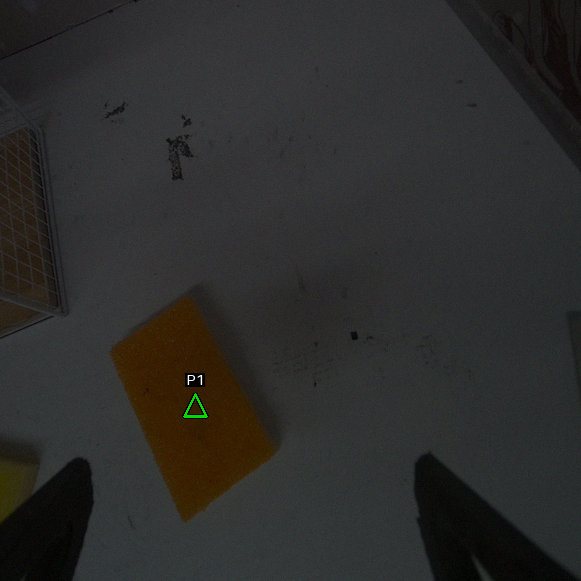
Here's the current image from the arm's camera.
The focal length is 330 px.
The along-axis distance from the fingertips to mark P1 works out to 97 mm.
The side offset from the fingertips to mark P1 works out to 36 mm left.
